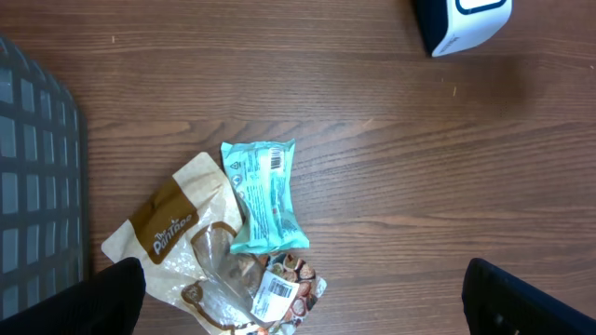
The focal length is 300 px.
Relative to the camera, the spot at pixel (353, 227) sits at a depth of three hundred seventy-three millimetres.
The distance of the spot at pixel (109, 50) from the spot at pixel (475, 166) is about four hundred seventy-eight millimetres.
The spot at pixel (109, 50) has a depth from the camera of three hundred forty-three millimetres.
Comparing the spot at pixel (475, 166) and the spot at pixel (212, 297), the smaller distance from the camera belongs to the spot at pixel (212, 297).
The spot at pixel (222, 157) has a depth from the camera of three hundred fifty-two millimetres.
